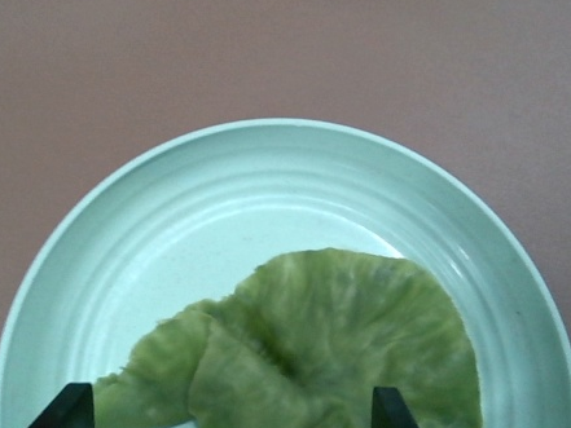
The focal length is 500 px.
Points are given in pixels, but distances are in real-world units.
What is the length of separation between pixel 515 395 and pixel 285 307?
0.090 m

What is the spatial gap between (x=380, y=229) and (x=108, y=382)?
0.121m

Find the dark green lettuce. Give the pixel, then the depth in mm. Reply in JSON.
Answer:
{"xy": [325, 388], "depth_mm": 175}

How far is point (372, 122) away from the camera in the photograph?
24.1 centimetres

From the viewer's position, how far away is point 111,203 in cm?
18.8

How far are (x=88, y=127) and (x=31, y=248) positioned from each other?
0.061 m

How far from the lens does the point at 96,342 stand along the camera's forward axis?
0.592ft

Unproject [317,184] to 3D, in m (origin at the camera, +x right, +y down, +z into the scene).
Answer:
(0.013, -0.012, 0.214)

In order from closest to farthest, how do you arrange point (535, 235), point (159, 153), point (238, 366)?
point (238, 366)
point (159, 153)
point (535, 235)

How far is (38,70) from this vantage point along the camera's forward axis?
9.30 inches

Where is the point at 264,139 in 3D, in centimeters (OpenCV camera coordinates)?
(-0.9, -3.1, 20.8)

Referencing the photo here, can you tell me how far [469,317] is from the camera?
197 mm

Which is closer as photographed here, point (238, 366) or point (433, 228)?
point (238, 366)

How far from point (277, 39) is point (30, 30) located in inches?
4.87

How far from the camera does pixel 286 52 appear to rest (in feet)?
0.831

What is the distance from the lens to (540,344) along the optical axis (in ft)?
0.603

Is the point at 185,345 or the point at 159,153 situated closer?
the point at 185,345

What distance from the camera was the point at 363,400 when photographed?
0.176 metres

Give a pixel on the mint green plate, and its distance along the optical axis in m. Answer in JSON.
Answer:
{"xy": [105, 245], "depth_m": 0.187}
